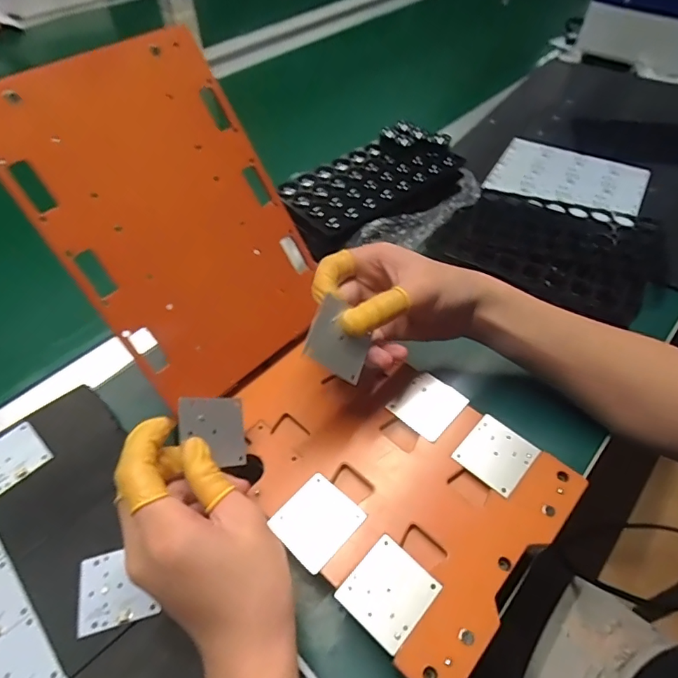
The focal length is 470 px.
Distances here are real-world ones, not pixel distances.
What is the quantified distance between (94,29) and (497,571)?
1.27m

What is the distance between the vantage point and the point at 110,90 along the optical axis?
0.995 feet

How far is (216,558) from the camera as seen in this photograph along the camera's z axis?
23.2 cm

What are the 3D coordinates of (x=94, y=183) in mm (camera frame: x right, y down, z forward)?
(-156, -99, 299)

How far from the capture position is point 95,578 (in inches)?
11.74

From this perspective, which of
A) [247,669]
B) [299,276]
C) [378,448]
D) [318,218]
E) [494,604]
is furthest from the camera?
[318,218]

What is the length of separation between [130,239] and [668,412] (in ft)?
1.31

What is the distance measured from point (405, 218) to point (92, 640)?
397 millimetres

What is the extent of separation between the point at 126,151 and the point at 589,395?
374mm

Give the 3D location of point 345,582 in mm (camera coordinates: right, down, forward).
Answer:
(4, 145, 280)

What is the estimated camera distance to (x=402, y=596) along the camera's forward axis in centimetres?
27.5

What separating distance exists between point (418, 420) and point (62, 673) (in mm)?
265

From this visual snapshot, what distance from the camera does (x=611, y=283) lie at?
1.484 feet

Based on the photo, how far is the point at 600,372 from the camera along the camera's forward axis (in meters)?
0.35

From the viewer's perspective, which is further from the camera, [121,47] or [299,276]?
[299,276]

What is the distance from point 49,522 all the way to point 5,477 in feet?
0.17

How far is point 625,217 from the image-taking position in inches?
19.79

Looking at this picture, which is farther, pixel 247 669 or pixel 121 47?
pixel 121 47

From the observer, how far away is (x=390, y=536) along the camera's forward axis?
0.974ft

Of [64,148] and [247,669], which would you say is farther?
[64,148]

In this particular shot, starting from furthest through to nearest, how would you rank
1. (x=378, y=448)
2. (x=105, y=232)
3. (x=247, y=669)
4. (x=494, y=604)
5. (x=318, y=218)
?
(x=318, y=218) > (x=378, y=448) > (x=105, y=232) > (x=494, y=604) > (x=247, y=669)

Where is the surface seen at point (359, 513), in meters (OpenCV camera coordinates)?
(0.013, 0.113, 0.305)

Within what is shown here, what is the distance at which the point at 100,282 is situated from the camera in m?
0.30
